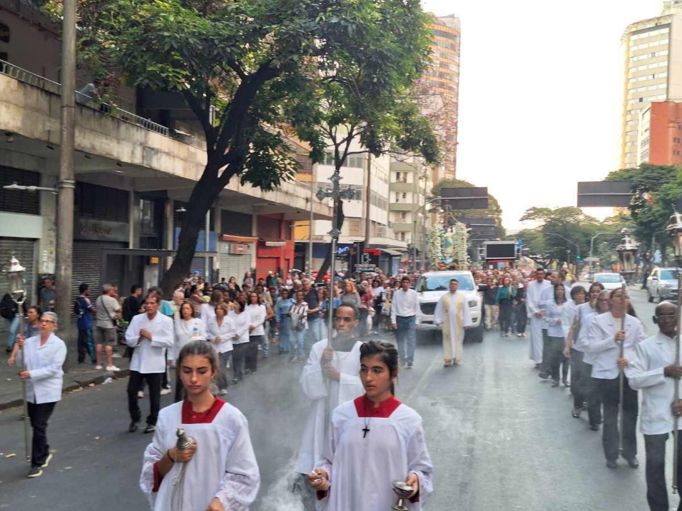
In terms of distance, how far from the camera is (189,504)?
321cm

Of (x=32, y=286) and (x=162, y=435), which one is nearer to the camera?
(x=162, y=435)

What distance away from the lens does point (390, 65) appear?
15094mm

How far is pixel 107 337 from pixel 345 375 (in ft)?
29.2

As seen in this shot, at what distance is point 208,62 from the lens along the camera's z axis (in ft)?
45.0

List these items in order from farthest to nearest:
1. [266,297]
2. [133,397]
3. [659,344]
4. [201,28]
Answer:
[266,297] > [201,28] > [133,397] > [659,344]

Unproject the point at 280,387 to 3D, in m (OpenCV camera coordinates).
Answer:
(-0.97, 2.12, 11.64)

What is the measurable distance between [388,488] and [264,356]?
1274 cm

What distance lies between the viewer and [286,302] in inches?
628

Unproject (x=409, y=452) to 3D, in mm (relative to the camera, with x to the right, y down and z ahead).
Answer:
(318, 921, 3391)

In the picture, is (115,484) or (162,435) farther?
(115,484)

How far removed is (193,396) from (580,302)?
8729mm

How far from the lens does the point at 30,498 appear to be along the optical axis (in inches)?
235

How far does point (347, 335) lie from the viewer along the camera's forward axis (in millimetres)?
5688

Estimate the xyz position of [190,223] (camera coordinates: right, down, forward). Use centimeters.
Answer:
(-319, -68, 1541)

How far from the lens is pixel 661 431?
17.3 ft

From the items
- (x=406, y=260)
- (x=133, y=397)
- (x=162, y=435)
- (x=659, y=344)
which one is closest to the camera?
(x=162, y=435)

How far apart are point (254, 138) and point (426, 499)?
1397 cm

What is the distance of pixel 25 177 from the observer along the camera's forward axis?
57.1ft

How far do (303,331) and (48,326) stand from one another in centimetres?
888

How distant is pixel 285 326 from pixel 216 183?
3414mm

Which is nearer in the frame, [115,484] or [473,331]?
[115,484]

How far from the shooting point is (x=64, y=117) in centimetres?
1220
